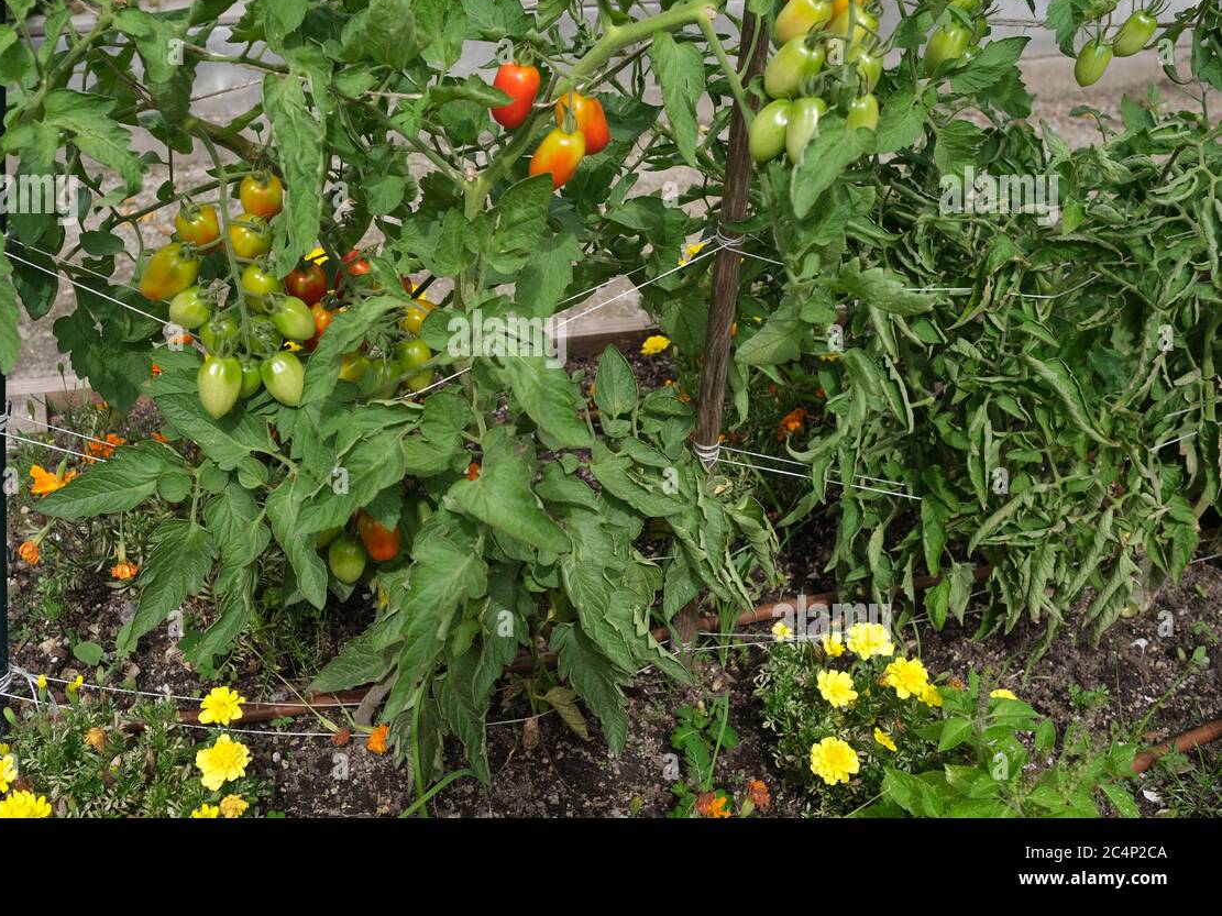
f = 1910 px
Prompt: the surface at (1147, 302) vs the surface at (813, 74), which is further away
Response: the surface at (1147, 302)

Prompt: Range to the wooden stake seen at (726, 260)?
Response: about 1.64 metres

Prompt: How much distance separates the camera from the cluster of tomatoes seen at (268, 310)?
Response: about 1.54 metres

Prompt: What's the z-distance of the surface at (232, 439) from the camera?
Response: about 1.57 metres

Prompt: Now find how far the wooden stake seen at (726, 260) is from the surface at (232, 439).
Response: about 0.45 metres

